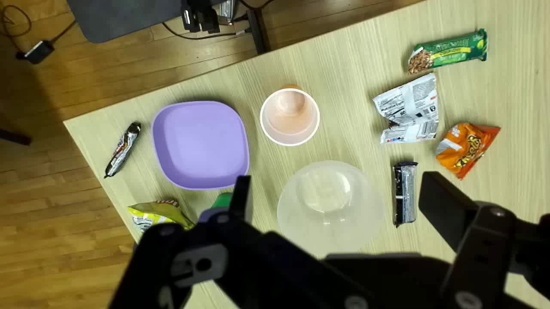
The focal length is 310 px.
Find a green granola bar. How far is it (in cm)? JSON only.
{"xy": [440, 53], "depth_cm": 52.5}
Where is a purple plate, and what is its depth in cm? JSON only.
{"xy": [199, 134], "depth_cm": 62.6}
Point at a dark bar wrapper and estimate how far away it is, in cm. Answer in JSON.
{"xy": [126, 140], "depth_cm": 61.1}
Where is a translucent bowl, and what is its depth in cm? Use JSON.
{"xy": [329, 207], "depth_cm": 68.3}
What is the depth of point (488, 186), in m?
0.645
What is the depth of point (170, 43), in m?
1.253
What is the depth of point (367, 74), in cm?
56.8
